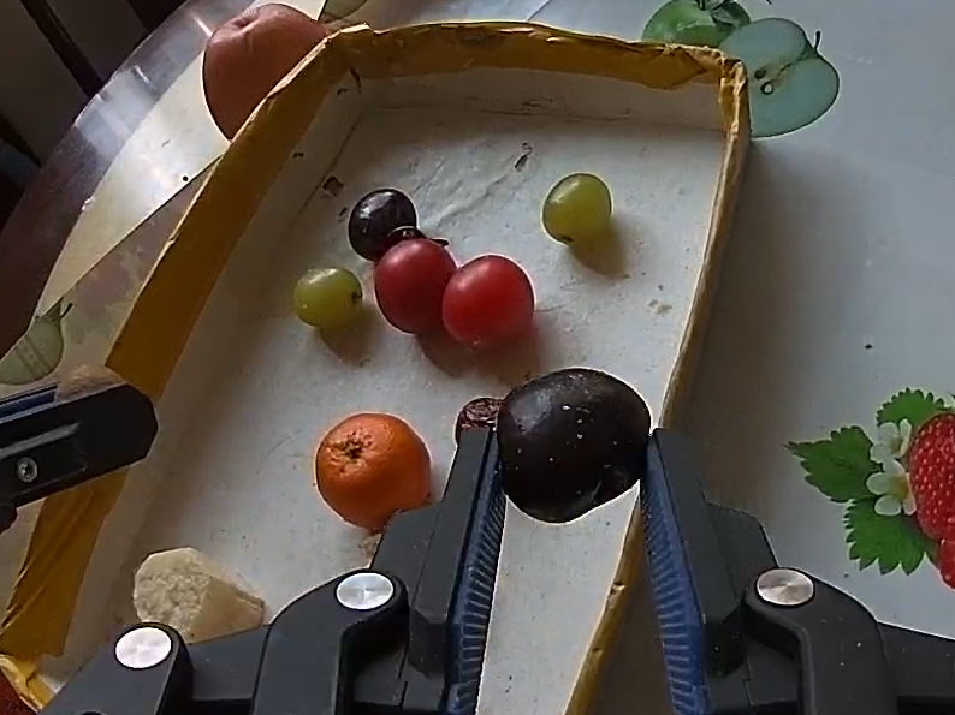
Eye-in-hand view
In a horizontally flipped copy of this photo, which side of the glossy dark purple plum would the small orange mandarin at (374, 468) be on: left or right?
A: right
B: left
A
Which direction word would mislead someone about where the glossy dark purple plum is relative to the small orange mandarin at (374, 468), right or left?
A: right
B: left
B
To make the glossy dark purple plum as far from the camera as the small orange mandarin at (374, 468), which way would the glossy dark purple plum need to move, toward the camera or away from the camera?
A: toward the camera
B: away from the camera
B
